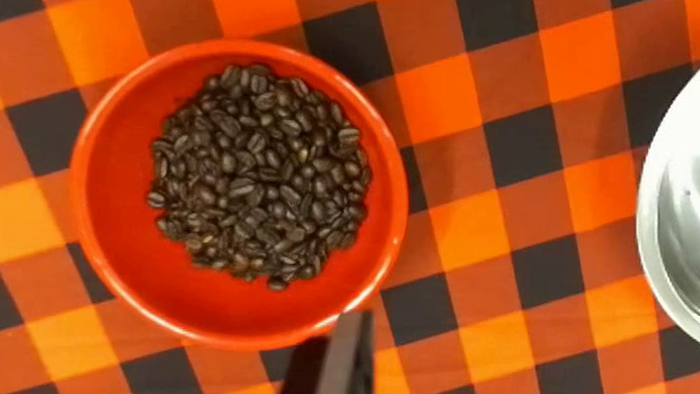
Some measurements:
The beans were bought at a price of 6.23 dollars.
Depth of the orange bowl at pixel 119,203 from the viewer? No need to be exact. 45 centimeters
What distance separates the spot at 418,263 from the camera? No need to be exact. 49 centimeters
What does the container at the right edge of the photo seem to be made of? Shiny metal
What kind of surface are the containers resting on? A checkered cloth
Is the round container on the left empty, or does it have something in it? It has something in it
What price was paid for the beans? 6.23 dollars
